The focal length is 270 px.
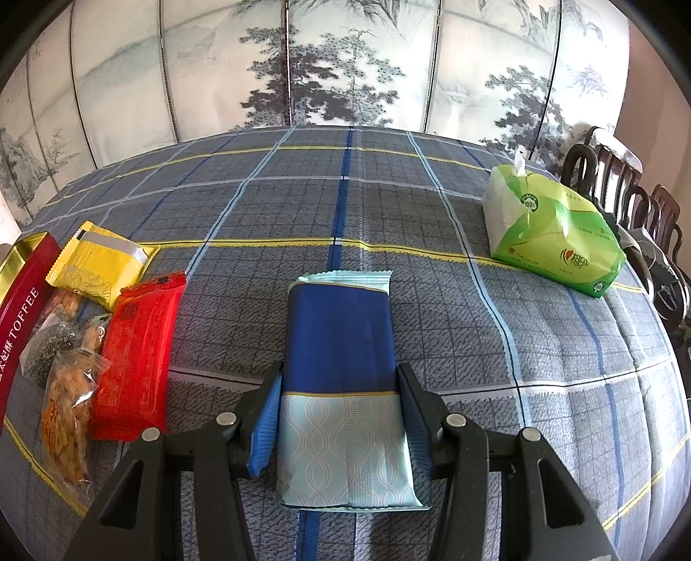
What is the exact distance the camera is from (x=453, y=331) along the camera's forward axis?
0.461ft

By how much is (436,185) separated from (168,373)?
29.5cm

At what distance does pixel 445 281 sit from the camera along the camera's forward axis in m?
0.17

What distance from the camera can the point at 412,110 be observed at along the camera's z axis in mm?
754

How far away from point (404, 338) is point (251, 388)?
0.08 meters

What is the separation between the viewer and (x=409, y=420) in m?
0.09

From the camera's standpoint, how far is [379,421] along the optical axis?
0.315 feet

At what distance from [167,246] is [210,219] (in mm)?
47

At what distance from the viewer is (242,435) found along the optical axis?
6.9 centimetres

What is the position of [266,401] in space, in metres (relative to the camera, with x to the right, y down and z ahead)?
(-0.026, 0.036, 0.085)

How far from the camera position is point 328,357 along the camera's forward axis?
0.11 metres

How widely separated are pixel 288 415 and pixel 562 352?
17.3 cm

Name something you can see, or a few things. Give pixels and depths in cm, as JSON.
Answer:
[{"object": "green tissue pack", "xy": [553, 233], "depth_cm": 14.5}, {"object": "plaid-covered table", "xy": [346, 207], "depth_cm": 21.9}]

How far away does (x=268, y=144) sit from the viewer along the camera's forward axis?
34.0 centimetres

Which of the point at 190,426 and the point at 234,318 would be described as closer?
the point at 190,426

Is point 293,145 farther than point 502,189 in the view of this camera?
Yes

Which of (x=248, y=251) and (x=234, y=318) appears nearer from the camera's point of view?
(x=234, y=318)

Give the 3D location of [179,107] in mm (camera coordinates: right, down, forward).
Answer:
(-615, -727, 671)
